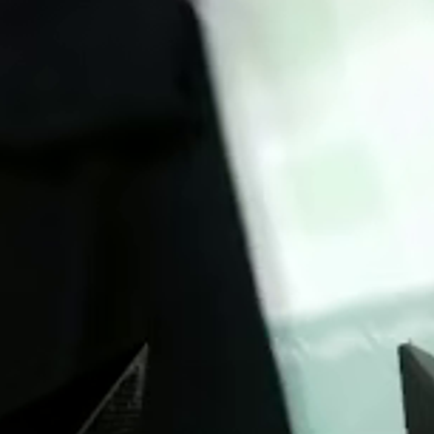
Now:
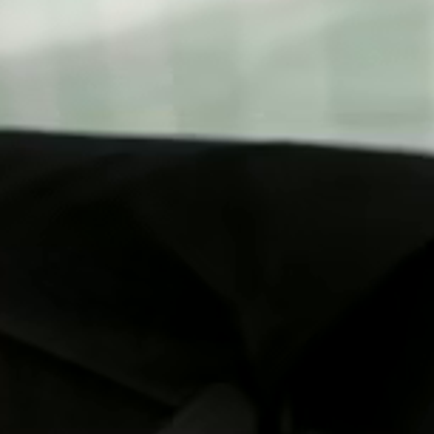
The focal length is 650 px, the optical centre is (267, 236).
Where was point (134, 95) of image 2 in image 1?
out of view
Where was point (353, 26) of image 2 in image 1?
out of view
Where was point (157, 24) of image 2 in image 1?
out of view
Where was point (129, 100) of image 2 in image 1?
out of view
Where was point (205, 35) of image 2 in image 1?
out of view
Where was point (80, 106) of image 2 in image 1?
out of view
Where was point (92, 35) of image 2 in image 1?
out of view
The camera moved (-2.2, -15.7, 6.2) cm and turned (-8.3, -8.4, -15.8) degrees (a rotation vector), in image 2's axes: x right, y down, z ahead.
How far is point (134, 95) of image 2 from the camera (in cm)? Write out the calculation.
Same point in image 1: out of view, so can't triangulate
Estimated depth ≈ 31.1 cm
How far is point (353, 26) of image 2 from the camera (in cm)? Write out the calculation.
Same point in image 1: out of view, so can't triangulate
Estimated depth ≈ 24.3 cm
